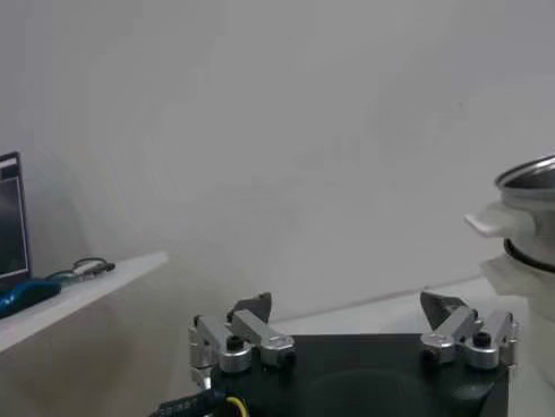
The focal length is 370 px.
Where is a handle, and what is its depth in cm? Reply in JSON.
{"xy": [498, 222], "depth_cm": 33.9}
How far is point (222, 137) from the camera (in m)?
0.717
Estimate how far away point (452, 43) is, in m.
0.649
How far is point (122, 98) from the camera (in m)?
0.725
